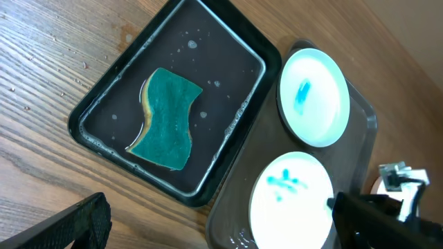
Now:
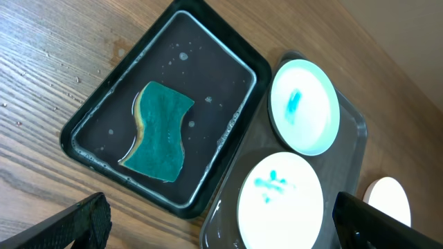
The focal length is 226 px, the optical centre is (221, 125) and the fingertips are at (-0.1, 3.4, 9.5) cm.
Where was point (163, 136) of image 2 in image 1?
[170, 124]
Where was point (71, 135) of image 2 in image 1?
[79, 121]
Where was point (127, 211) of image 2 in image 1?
[135, 198]
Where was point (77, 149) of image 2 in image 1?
[84, 135]
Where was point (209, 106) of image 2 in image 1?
[217, 94]
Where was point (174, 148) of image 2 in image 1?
[181, 136]
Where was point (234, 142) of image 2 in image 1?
[242, 131]
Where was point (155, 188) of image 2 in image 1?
[162, 176]
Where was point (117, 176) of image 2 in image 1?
[124, 163]
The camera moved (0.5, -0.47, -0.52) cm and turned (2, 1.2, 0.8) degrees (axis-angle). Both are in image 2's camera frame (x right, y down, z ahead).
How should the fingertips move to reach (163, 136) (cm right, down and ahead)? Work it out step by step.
Same point in image 1: (170, 124)
Lens distortion: small
Corrected for the turn = (170, 124) rotated by (-2, -1.2, -0.8) degrees = (165, 133)
Disparity in y = 133 − 136 = -3 px, too small to triangulate
Depth by eye ≈ 27.9 cm
Right of the camera = (x − centre x) × depth / focal length = (163 − 221) × 27.9 / 226 = -7.2 cm
Down from the camera = (y − centre y) × depth / focal length = (136 − 125) × 27.9 / 226 = 1.4 cm
Offset = (right, down, depth) − fingertips = (-7.2, 1.4, 27.9) − (-0.1, 3.4, 9.5) = (-7.1, -2.0, 18.4) cm
Is that point where the fingertips would close? no
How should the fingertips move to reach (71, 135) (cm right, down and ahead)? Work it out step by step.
Same point in image 1: (79, 121)
Lens distortion: small
Corrected for the turn = (79, 121) rotated by (-2, -1.2, -0.8) degrees = (72, 131)
Disparity in y = 131 − 135 = -4 px, too small to triangulate
Depth by eye ≈ 25.0 cm
Right of the camera ≈ -16.9 cm
Down from the camera ≈ 1.1 cm
Offset = (right, down, depth) − fingertips = (-16.9, 1.1, 25.0) − (-0.1, 3.4, 9.5) = (-16.8, -2.3, 15.5) cm
Is that point where the fingertips would close? no
